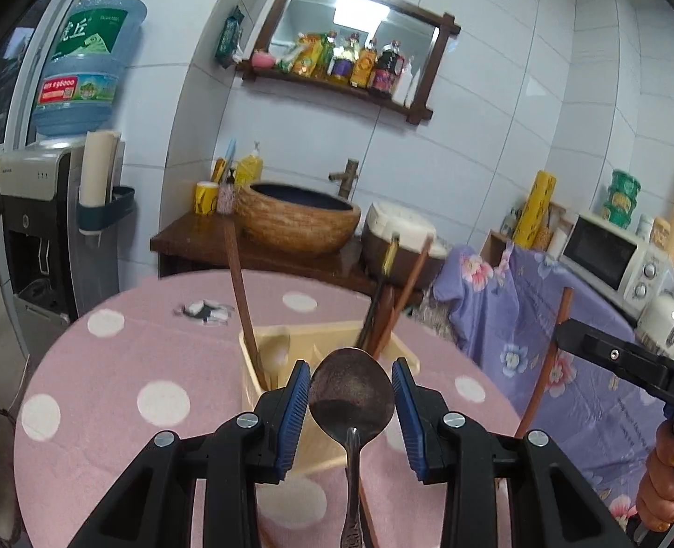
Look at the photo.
am i right that the spot at pixel (461,243) is further from camera than the spot at pixel (331,223)
Answer yes or no. yes
Which of these two is further from the camera: the spot at pixel (565,154), the spot at pixel (569,391)? Answer in a sentence. That would be the spot at pixel (565,154).
Range to the spot at pixel (466,152)? Tell me briefly. Estimated at 1068 mm.
Is the spot at pixel (434,79) nearer than 500 mm to the camera or not? Answer yes or no. no
Distance of the spot at pixel (517,224) from the lens? Tell me briefly. Roughly 1108 mm from the viewpoint.
Please compute the straight-line distance between the spot at pixel (569,391) and the spot at pixel (466,152). Answer in a sentence. That's roughly 1008 mm.
